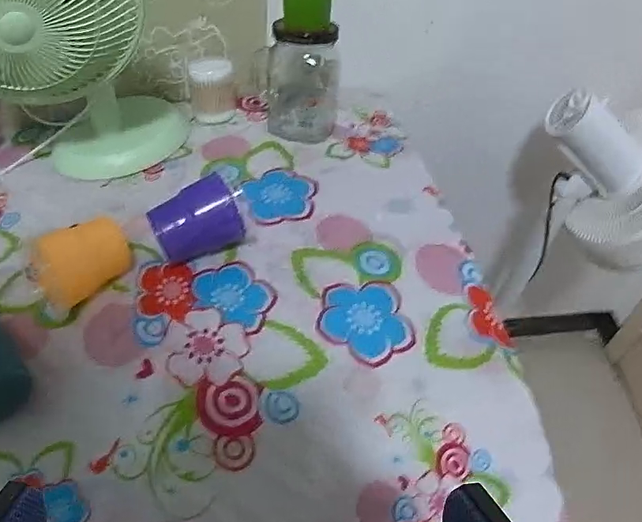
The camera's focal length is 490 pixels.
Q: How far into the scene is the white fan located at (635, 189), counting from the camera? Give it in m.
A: The white fan located at (635, 189) sits about 0.628 m away.
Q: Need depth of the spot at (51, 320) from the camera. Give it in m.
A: Roughly 0.376 m from the viewpoint.
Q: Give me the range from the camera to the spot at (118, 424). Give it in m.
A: Somewhere near 0.317 m.
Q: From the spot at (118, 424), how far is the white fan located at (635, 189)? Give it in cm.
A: approx 74.4 cm
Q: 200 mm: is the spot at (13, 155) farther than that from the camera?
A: Yes
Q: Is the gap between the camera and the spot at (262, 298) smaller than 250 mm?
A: No
